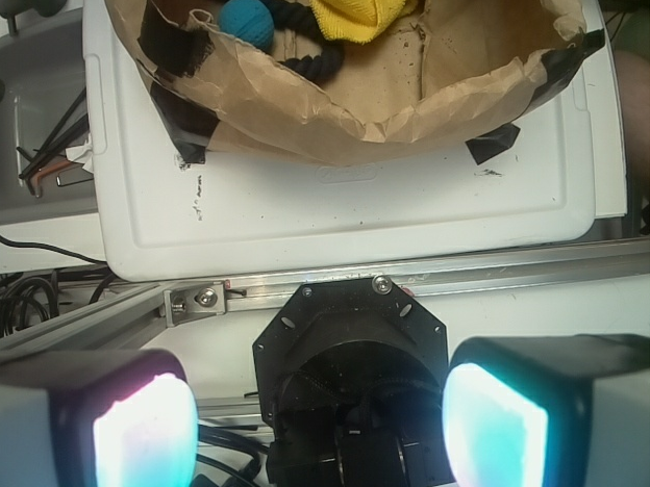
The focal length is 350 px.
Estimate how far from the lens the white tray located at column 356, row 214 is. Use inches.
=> 10.5in
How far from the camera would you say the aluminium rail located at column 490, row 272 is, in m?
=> 0.265m
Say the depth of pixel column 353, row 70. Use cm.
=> 27.1cm
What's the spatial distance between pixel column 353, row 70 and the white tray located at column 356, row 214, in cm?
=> 11.5cm
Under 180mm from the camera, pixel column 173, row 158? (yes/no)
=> no
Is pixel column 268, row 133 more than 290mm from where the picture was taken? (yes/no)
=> no
